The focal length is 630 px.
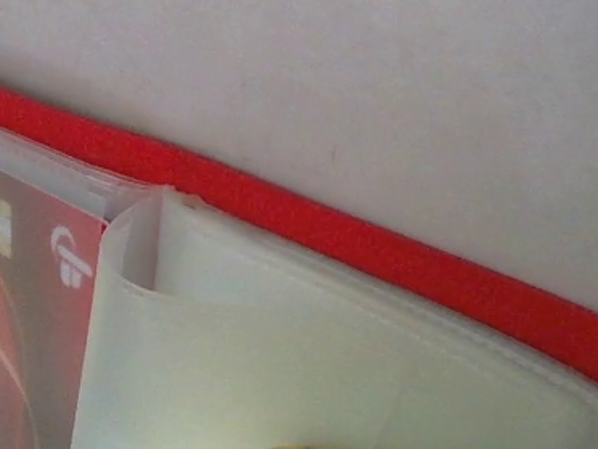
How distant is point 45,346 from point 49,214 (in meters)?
0.03

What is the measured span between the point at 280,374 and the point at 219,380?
0.01 metres

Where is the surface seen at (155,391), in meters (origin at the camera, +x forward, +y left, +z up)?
(0.101, 0.023, -0.027)

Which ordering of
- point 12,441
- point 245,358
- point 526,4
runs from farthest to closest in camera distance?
point 12,441, point 245,358, point 526,4

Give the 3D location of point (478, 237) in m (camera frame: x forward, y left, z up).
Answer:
(0.078, -0.022, -0.002)

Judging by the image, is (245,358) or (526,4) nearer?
(526,4)

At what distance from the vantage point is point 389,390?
84 mm

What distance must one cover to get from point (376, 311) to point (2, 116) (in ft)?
0.25

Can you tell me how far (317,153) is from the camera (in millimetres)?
87

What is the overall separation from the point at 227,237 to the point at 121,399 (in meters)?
0.04

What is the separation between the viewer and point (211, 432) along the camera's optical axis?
98 mm

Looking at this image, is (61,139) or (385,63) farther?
(61,139)

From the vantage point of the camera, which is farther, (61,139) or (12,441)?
(12,441)

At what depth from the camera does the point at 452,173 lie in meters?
0.08

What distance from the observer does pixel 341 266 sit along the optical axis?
87 millimetres

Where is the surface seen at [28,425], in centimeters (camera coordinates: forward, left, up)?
(12.3, 5.4, -4.0)

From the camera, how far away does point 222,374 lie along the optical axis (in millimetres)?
96

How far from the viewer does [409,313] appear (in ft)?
0.27

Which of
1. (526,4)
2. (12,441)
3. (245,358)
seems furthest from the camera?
(12,441)

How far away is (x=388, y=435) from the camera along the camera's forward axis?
0.283ft

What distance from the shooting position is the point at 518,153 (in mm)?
73
